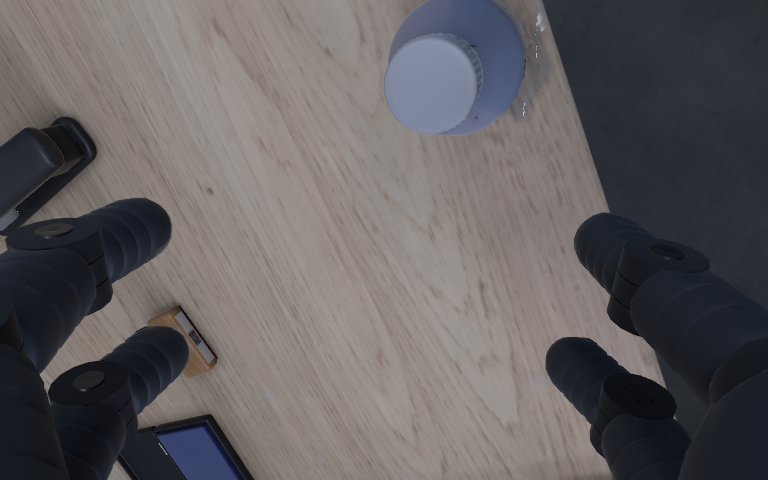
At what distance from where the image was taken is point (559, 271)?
0.333m

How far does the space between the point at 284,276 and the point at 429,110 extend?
0.257 metres

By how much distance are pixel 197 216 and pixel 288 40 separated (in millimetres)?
153

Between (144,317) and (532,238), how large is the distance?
337 millimetres

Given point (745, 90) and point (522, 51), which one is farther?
point (745, 90)

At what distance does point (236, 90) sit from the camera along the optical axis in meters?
0.339

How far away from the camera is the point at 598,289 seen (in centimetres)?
33.1

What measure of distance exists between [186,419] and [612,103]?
101.5cm

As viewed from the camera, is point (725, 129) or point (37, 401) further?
point (725, 129)

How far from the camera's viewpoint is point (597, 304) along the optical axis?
13.22 inches

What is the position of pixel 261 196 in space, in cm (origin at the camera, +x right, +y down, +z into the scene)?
(-8.9, -3.1, 36.7)

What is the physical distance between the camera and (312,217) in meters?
0.364

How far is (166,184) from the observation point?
0.384 m

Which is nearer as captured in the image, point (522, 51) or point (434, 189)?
point (522, 51)

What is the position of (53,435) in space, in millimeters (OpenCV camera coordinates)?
(-40, 23, 61)

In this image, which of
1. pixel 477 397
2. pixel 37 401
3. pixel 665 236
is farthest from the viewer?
pixel 665 236

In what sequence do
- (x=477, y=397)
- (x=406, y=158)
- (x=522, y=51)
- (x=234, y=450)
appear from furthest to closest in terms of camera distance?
(x=234, y=450)
(x=477, y=397)
(x=406, y=158)
(x=522, y=51)

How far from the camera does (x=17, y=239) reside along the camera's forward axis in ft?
0.317

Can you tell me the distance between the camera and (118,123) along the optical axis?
14.69 inches

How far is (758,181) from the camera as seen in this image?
1.074 meters

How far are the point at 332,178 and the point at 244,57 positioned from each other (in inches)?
3.77

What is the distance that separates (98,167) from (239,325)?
16.5cm

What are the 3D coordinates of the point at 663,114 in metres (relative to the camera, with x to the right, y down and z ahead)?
(0.588, -0.264, 1.068)
